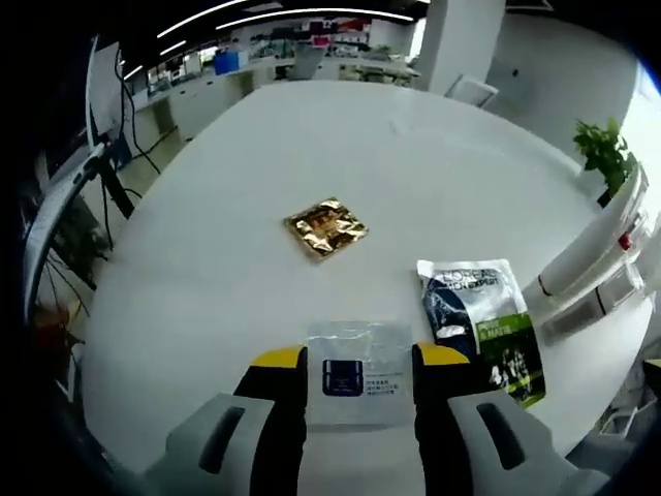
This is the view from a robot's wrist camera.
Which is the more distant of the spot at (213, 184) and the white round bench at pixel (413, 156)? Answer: the white round bench at pixel (413, 156)
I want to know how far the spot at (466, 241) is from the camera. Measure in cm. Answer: 21 centimeters
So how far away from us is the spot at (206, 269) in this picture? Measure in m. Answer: 0.17 meters
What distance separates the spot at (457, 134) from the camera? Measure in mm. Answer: 415 millimeters
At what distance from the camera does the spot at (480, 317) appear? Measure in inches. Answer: 6 inches
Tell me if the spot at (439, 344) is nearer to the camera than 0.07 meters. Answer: no
